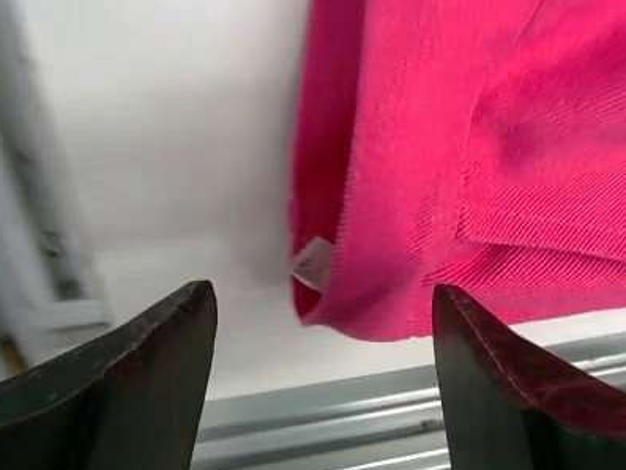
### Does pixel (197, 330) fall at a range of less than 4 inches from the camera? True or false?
false

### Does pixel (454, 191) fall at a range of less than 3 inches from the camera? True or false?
false

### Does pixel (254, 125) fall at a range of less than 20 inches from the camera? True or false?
true

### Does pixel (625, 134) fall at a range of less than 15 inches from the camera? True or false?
true

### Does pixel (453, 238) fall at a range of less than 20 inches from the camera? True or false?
true

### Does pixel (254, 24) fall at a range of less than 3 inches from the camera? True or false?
false

